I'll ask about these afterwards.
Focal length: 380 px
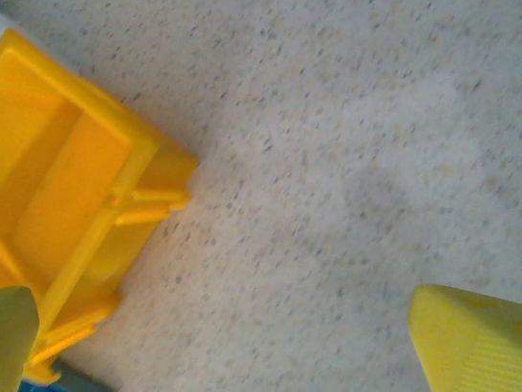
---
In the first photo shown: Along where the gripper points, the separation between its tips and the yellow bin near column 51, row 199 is 17.4 centimeters.
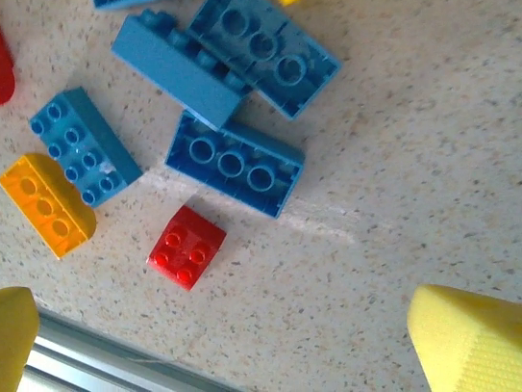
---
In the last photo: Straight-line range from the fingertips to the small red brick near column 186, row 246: 12.1 centimeters.
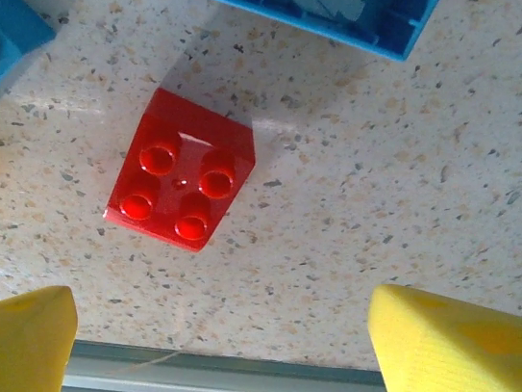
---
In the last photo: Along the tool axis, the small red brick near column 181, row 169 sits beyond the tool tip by 2.2 centimeters.
